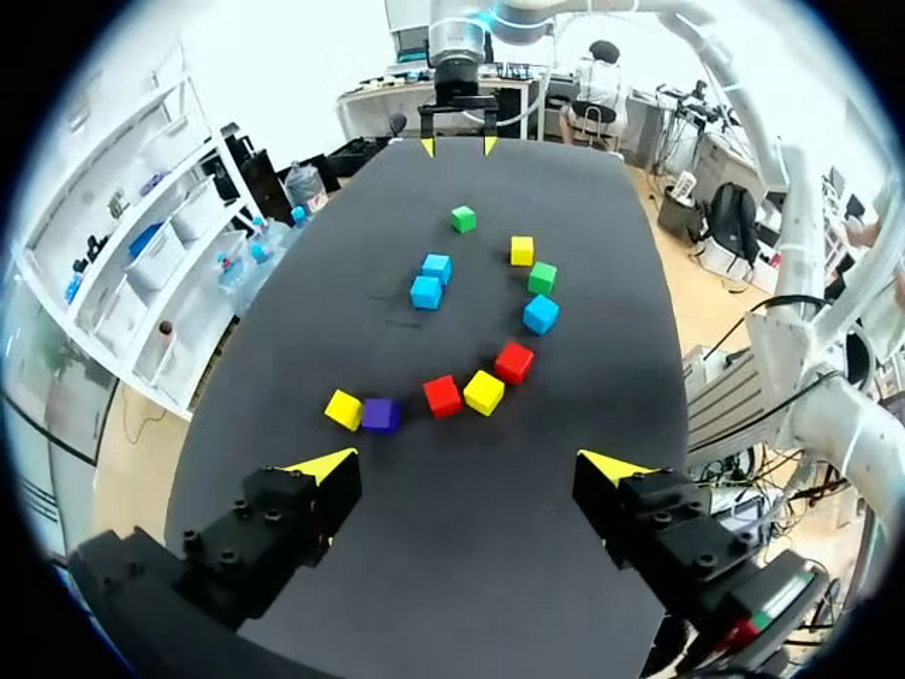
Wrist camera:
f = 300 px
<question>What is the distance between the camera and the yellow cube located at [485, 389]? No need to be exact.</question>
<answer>11 inches</answer>
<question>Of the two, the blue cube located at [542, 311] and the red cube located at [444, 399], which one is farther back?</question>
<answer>The blue cube</answer>
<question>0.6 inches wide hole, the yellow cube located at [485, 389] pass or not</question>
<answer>No</answer>
